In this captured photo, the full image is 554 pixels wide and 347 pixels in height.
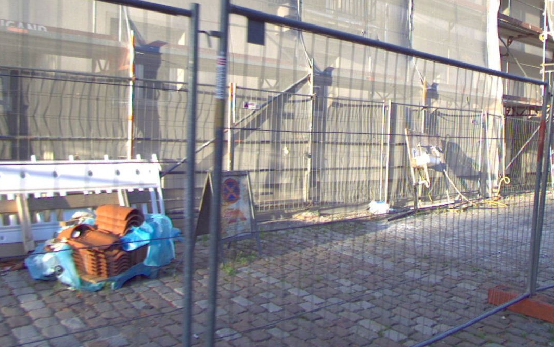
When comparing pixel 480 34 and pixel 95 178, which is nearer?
pixel 95 178

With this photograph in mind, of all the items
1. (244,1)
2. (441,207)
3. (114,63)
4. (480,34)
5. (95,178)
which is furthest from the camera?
(480,34)

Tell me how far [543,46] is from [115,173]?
15.7m

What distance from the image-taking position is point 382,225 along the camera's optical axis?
819cm

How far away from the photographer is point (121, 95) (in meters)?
8.69

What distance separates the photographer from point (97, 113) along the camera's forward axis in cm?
811

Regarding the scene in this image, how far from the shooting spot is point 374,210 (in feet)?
29.4

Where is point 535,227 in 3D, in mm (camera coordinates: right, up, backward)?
(4338, -865, -8604)

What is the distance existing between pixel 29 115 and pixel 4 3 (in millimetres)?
1672

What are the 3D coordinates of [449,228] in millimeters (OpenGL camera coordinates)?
(2735, -840, -8150)

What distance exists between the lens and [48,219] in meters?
6.87

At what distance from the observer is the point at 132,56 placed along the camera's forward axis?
646 cm

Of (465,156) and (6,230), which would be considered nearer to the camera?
(6,230)

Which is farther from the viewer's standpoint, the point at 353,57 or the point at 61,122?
the point at 353,57

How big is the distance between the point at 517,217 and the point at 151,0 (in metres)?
9.16

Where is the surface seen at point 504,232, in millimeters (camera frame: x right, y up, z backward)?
(3543, -878, -7984)

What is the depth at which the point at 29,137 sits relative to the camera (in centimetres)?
816

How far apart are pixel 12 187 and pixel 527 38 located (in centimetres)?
1513

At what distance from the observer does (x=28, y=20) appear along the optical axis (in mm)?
7446

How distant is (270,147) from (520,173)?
10.9 meters

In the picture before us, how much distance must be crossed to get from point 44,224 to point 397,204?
21.0 feet

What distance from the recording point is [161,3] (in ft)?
6.66

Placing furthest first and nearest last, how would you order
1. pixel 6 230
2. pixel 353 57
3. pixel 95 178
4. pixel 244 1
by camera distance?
pixel 353 57, pixel 95 178, pixel 6 230, pixel 244 1
